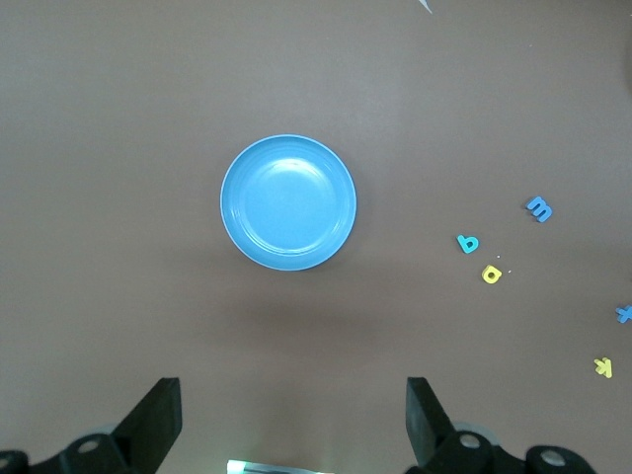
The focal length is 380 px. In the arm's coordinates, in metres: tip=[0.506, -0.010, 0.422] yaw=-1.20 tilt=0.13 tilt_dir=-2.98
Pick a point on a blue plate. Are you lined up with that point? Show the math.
Blue plate: pixel (287, 202)
Spot straight below the gripper: (319, 222)
Gap right in the image ≈ -0.046 m
Gap up in the image ≈ 0.030 m
Image right, in the arm's axes = (cos(yaw), sin(yaw)) = (cos(-1.20), sin(-1.20)) = (0.362, -0.932)
Image up, in the arm's axes = (-sin(yaw), cos(yaw)) = (0.932, 0.362)
Move = gap right * image right + gap up * image up = -0.046 * (0.362, -0.932) + 0.030 * (0.932, 0.362) = (0.011, 0.054) m
Goal = tip + move = (0.506, -0.010) + (0.011, 0.054) = (0.517, 0.044) m
Distance to move = sqrt(0.011^2 + 0.054^2) = 0.055 m
Lined up (within 0.02 m)? 0.055 >= 0.02, so no
